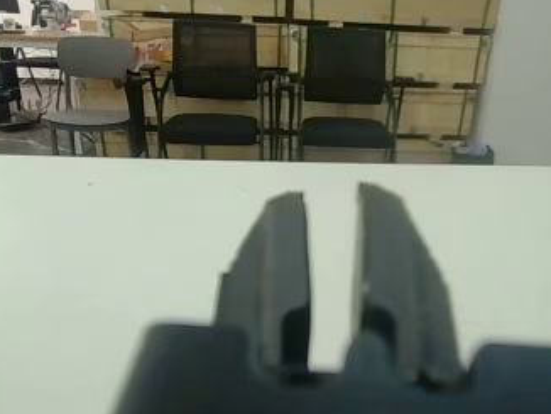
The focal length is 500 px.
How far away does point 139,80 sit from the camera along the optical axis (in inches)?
90.10

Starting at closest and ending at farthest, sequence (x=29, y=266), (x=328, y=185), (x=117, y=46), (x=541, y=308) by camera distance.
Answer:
1. (x=541, y=308)
2. (x=29, y=266)
3. (x=328, y=185)
4. (x=117, y=46)

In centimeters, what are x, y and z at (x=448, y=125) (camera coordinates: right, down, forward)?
(90.4, -42.5, 256.0)

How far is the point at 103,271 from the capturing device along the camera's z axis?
0.399 m

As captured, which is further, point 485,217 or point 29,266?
point 485,217

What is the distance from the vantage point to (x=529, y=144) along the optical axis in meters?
2.401

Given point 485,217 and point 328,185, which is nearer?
point 485,217

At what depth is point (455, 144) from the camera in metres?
2.576

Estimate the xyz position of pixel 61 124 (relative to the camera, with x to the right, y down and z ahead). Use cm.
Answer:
(-88.8, -34.2, 222.7)

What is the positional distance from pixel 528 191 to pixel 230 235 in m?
0.362

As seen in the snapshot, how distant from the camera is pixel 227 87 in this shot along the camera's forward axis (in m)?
2.420

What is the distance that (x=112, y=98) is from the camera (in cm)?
248.3

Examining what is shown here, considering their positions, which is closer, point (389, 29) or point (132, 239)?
point (132, 239)

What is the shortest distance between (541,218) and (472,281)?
0.175m

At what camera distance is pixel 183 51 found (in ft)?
7.890

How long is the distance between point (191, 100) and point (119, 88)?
32.6 centimetres

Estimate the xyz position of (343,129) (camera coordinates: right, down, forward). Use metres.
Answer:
(0.317, -0.358, 2.308)

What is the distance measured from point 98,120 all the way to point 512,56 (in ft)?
6.375

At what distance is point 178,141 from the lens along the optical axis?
90.78 inches

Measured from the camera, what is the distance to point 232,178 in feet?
2.053

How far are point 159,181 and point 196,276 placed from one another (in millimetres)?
247

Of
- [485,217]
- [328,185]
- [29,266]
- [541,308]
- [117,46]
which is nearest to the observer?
[541,308]

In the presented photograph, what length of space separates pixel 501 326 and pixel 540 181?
0.370 metres
